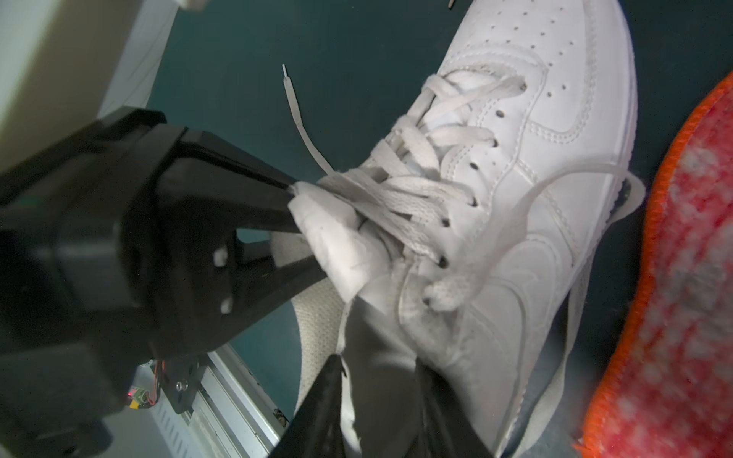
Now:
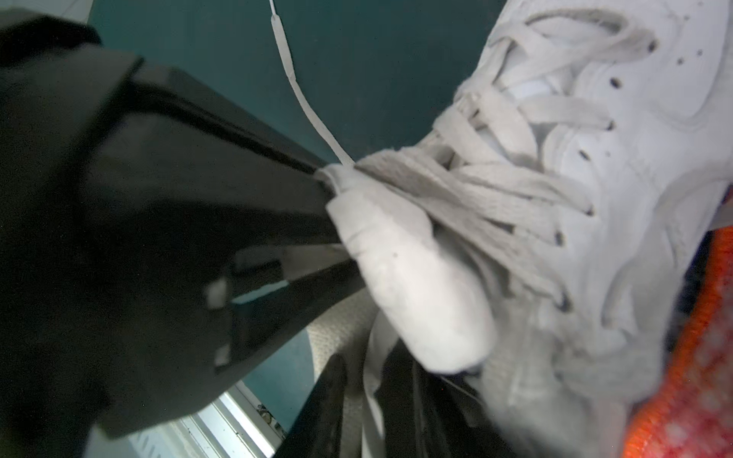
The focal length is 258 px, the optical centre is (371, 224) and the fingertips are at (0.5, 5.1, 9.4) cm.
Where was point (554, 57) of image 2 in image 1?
[456, 99]
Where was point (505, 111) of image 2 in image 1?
[418, 140]
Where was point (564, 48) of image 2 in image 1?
[464, 92]
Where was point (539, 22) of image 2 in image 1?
[450, 75]
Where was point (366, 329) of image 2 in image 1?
[339, 310]
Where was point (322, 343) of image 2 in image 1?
[305, 319]
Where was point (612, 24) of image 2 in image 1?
[498, 74]
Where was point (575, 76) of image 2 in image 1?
[471, 111]
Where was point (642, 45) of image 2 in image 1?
[514, 87]
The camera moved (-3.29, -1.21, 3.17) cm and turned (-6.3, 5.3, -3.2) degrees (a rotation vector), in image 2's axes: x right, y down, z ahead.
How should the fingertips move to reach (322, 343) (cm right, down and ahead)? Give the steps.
Match in image 1: (305, 319)
Lens distortion: small
Without the rotation = (305, 319) rotated by (6.3, -5.3, 3.2) degrees = (277, 286)
Disparity in y = 286 - 343 = -57 px
Pixels from centre = 286 - 224 = 62 px
Depth = (focal length × move down - pixels from centre × move ahead) / disparity = (258 × (-1.21) - 62 × 3.17) / (-57) = (-312.18 - 196.54) / (-57) = -508.72 / (-57) = 8.9 cm
Right of the camera ≈ -1.7 cm
Down from the camera ≈ 3.8 cm
Offset = (right, down, depth) - fingertips = (-1.7, 3.8, 8.9) - (0.5, 5.1, 9.4) = (-2.2, -1.3, -0.5) cm
Between the fingers? maybe
